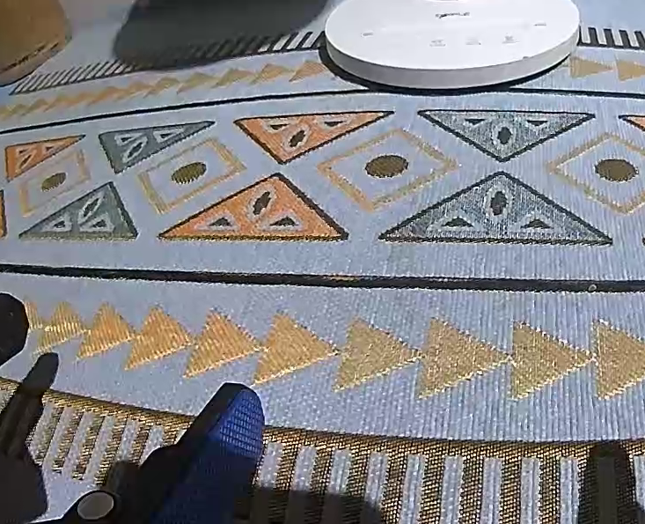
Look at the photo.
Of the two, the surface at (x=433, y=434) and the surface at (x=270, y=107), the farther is the surface at (x=270, y=107).
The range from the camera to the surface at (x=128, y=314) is 205 millimeters.
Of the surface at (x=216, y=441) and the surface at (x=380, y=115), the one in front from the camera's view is the surface at (x=216, y=441).
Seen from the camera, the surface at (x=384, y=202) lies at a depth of 216 millimeters.
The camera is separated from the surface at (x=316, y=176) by 237 millimeters.
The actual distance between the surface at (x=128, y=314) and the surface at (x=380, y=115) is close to 150 millimeters.
